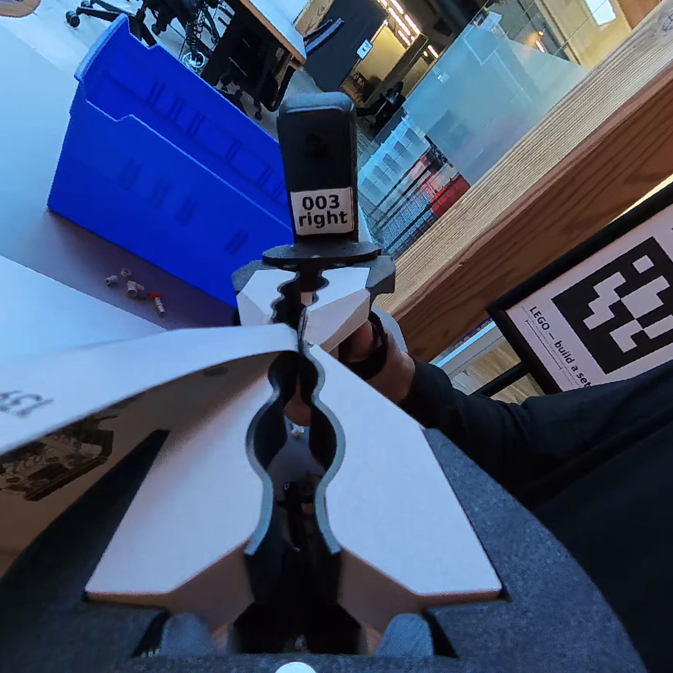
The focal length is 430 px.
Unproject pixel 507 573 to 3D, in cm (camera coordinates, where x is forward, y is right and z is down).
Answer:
(6.5, 2.6, 3.7)

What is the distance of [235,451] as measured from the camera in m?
0.086

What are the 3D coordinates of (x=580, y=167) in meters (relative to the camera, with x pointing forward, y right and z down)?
(0.802, 0.401, -0.271)

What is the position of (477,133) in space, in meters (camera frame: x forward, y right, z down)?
(4.100, 1.176, -1.691)

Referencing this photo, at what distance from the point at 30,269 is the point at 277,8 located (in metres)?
3.866

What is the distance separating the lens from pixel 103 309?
299 millimetres

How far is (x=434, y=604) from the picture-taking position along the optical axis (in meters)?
0.060

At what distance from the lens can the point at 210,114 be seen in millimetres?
491

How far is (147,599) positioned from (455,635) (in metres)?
0.044

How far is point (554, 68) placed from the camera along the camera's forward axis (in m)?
3.766

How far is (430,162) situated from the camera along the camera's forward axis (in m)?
4.621

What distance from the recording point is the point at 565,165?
31.55 inches

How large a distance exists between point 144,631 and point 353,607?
34mm

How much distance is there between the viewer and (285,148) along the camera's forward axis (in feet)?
0.873

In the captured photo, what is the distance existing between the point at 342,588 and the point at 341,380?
54 mm

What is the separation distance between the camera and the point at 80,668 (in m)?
0.047
